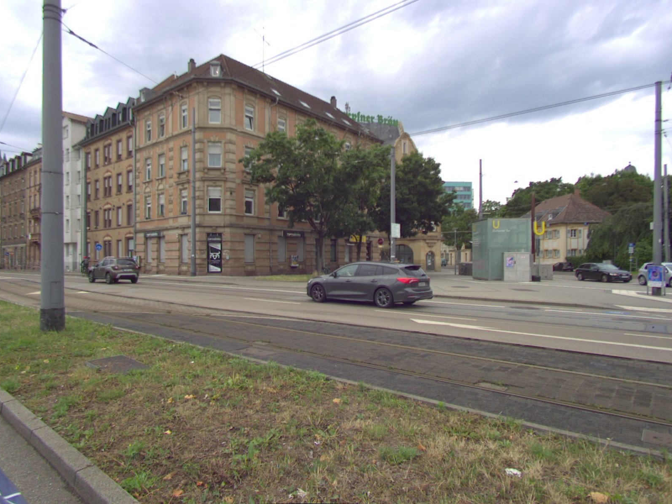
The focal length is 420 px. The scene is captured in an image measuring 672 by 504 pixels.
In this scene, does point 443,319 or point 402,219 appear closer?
point 443,319

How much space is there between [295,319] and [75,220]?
48.0 metres

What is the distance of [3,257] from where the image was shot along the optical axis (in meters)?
66.0

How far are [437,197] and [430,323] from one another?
29.8 meters

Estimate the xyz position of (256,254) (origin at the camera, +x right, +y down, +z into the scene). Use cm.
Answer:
(-679, 23, 3531)

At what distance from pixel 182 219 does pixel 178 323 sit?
26.1 meters

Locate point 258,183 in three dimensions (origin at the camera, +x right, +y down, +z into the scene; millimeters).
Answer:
(-5782, -4915, 30694)

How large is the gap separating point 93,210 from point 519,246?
42.2 meters

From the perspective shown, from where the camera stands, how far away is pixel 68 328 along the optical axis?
8.02 m

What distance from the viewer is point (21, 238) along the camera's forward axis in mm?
59380

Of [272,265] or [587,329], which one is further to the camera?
[272,265]

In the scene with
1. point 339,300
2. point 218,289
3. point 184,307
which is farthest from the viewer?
point 218,289

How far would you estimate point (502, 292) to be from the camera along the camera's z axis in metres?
19.2

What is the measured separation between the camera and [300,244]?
133ft

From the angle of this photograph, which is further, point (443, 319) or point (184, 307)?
point (184, 307)

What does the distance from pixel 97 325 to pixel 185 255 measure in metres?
26.9

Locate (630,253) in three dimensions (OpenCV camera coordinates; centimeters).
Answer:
(3532, 13, 5268)

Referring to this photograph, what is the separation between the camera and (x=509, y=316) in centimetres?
1145

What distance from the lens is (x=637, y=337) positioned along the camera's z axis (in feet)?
28.0

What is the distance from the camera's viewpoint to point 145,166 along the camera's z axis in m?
38.3

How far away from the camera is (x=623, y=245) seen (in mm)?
58529

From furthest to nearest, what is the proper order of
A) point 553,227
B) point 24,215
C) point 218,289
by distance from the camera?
point 553,227 → point 24,215 → point 218,289

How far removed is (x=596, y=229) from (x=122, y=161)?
207 ft
